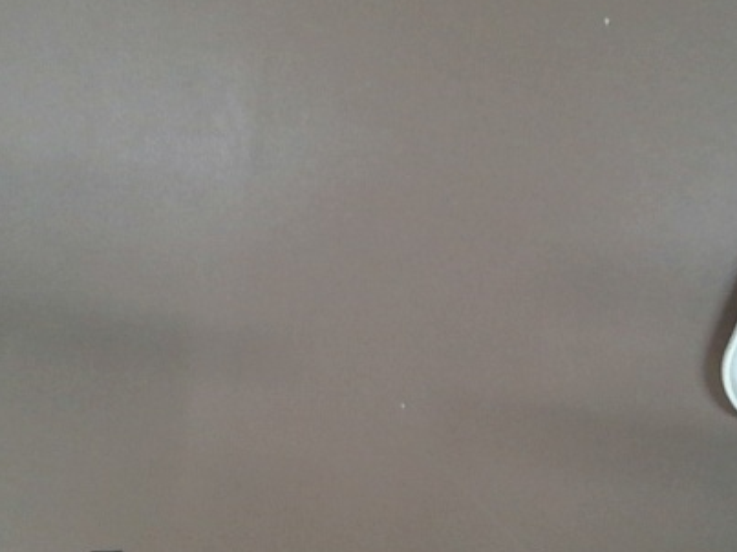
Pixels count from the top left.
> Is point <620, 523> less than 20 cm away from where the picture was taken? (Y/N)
N
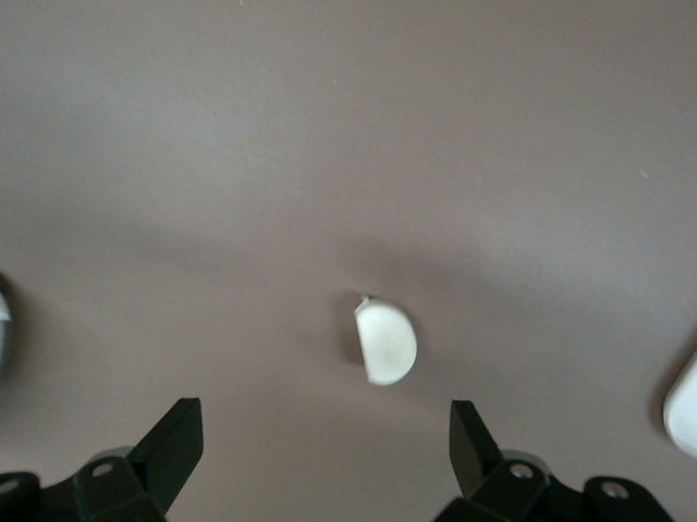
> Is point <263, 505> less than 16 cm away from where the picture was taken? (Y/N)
N
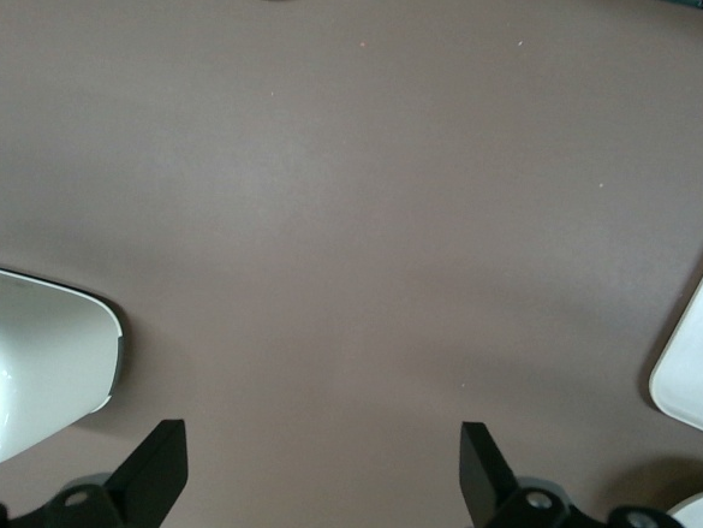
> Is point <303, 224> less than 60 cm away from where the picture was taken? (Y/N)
Y
